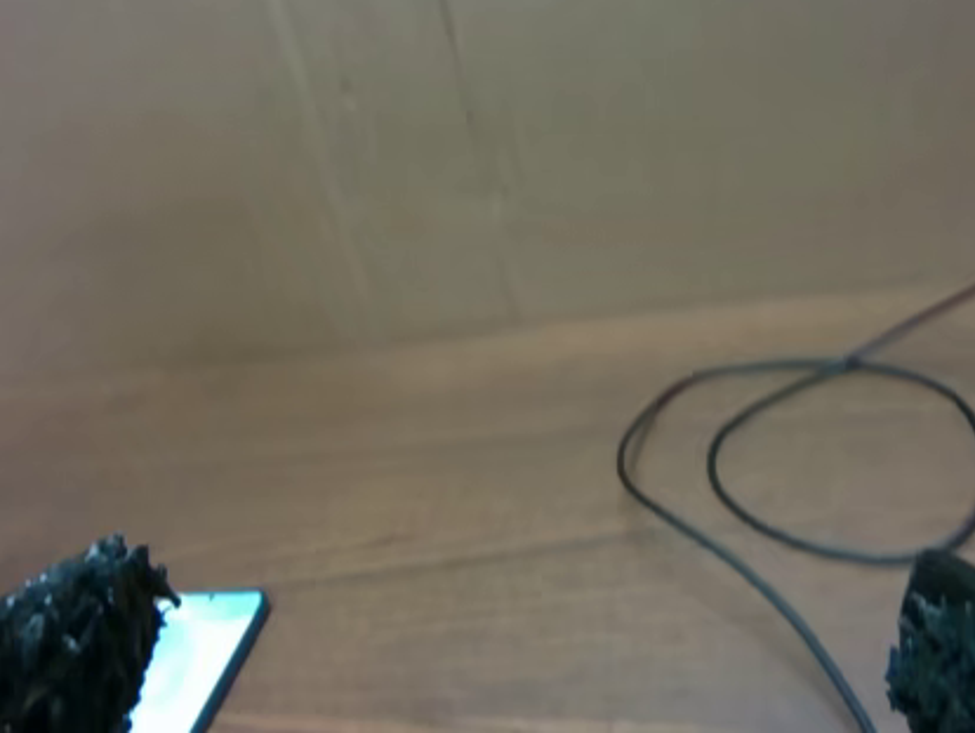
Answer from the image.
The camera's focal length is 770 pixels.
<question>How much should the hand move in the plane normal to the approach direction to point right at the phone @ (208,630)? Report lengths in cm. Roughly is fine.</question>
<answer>It's 19 cm left and 27 cm down.</answer>
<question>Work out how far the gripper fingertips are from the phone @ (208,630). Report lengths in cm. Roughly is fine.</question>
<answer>Something like 41 cm.</answer>
